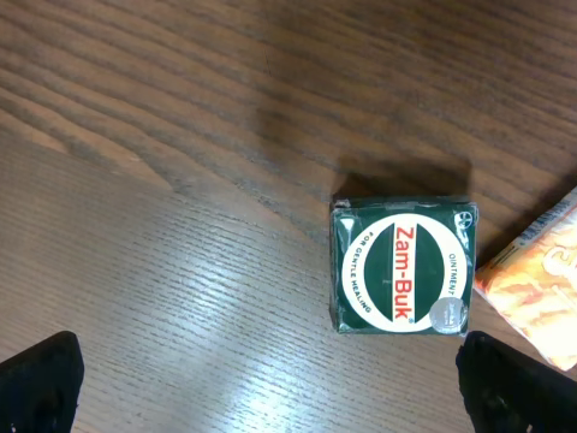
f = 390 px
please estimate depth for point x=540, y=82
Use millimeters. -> The camera is 185 millimeters from point x=540, y=82.
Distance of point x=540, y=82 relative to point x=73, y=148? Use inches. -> Roughly 9.1 inches in a straight line.
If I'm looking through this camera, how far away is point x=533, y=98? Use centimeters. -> It's about 18.6 centimeters away.
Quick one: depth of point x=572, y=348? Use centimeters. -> It's roughly 17.8 centimeters from the lens.
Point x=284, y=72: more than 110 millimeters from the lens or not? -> yes
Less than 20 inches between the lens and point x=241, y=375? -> yes
